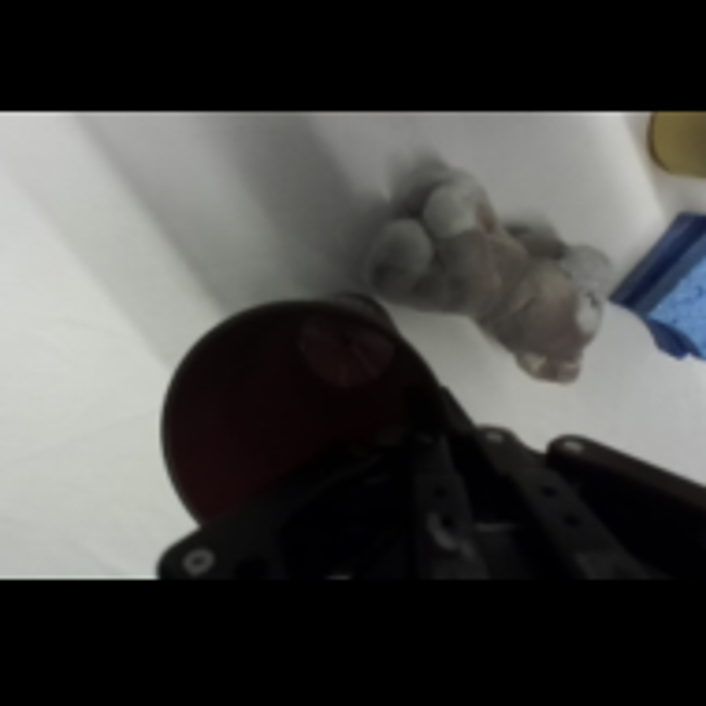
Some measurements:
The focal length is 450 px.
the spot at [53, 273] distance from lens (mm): 277
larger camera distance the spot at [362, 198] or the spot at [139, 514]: spot at [139, 514]
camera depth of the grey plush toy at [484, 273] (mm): 228
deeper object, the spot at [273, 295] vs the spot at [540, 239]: spot at [273, 295]
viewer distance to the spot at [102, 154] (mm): 256
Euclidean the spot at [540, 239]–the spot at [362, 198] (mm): 104
